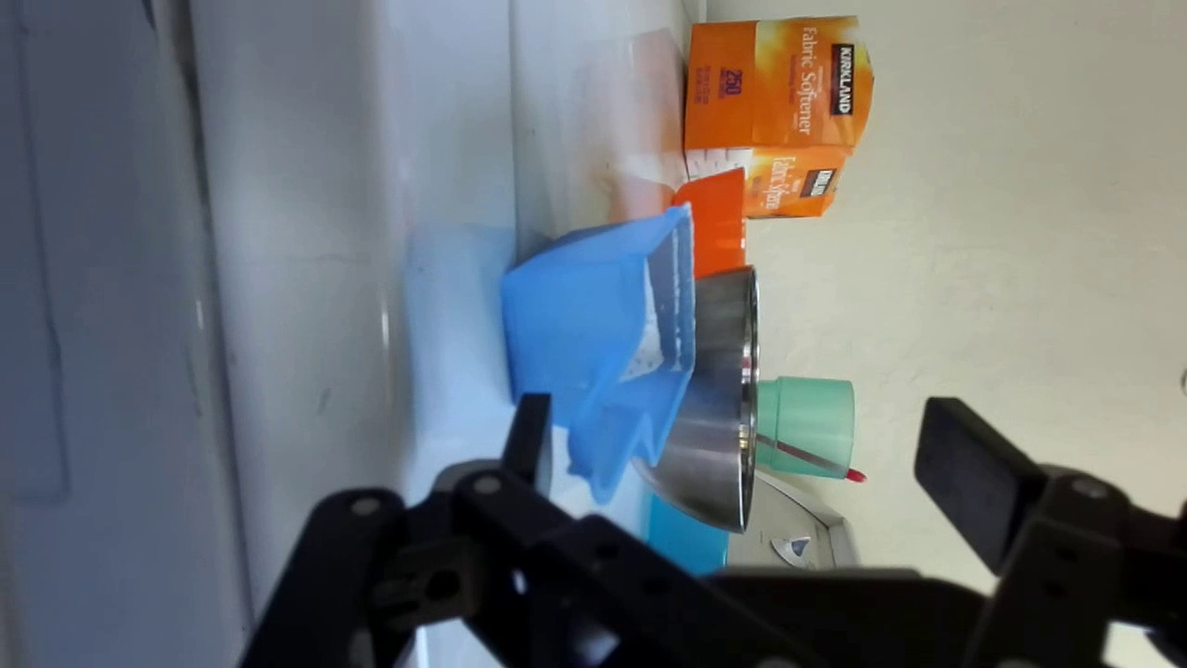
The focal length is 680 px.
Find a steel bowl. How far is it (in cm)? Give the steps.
Pixel: (702, 474)
Edges: (690, 515), (712, 274)
Apparent size = sqrt((712 - 690)**2 + (515 - 274)**2) = 242 px
Actual size ~ 10.2 cm
Depth = focal length * actual size / apparent size = 680 * 10.2 / 242 = 28.7 cm
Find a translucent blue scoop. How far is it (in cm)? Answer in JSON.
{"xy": [599, 295], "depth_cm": 17.9}
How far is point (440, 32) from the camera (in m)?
0.152
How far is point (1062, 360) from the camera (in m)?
0.764
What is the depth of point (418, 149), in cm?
14.5
